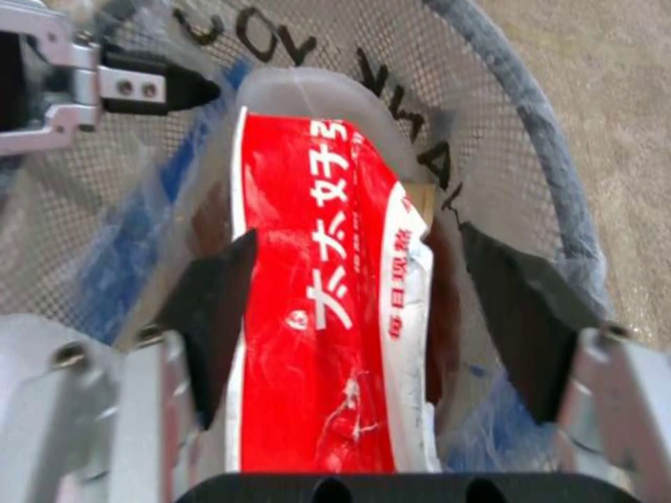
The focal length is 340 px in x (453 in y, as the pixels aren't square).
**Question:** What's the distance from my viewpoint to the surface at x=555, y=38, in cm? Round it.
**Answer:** around 73 centimeters

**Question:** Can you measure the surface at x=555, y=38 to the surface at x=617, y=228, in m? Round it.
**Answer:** around 0.36 meters

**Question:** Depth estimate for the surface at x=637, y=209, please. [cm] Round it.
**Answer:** around 56 centimeters

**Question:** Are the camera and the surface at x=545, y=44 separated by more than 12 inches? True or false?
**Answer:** true

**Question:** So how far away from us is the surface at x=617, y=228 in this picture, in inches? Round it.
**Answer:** around 21 inches

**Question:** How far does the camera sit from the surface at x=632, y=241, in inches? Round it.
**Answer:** around 21 inches

